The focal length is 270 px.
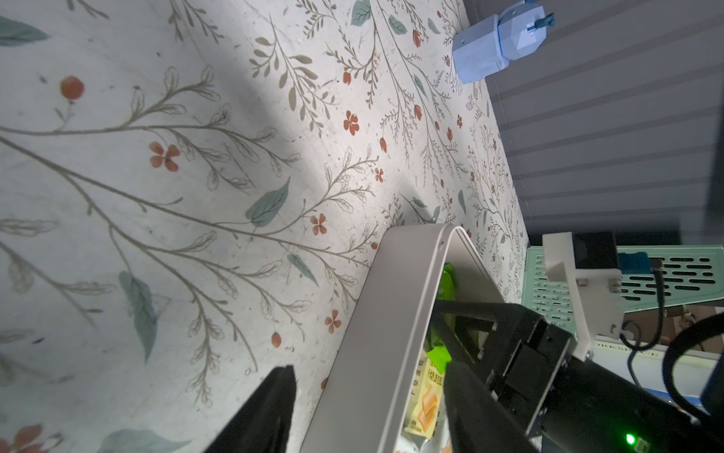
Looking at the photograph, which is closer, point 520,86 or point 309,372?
point 309,372

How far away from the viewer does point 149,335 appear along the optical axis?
11.1cm

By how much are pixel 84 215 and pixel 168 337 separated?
54 millimetres

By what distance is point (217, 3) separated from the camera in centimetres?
13.6

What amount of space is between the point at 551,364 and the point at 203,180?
0.723 ft

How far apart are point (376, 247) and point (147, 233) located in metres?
0.15

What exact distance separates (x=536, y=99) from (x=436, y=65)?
25.9 cm

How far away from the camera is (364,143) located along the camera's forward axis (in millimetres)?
214

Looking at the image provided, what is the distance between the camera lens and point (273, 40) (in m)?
0.16

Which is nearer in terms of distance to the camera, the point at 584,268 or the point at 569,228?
the point at 584,268

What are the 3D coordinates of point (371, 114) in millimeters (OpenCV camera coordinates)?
(8, -87, 222)

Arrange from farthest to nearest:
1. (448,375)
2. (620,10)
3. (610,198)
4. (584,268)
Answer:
(610,198), (620,10), (584,268), (448,375)

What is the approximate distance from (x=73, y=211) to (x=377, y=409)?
0.16 meters

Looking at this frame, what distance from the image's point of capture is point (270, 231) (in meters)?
0.15

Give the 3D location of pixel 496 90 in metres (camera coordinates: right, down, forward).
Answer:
(0.238, -0.225, 0.473)

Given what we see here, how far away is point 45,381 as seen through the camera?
9.1cm

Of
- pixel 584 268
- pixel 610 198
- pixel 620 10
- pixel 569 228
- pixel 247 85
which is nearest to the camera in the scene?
pixel 247 85

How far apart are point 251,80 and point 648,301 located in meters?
0.63

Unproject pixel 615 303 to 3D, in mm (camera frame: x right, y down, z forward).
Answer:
(181, 51, 190)

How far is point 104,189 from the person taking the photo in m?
0.10

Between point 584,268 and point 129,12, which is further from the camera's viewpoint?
point 584,268

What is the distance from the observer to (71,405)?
0.10 meters

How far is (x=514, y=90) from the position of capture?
1.517ft
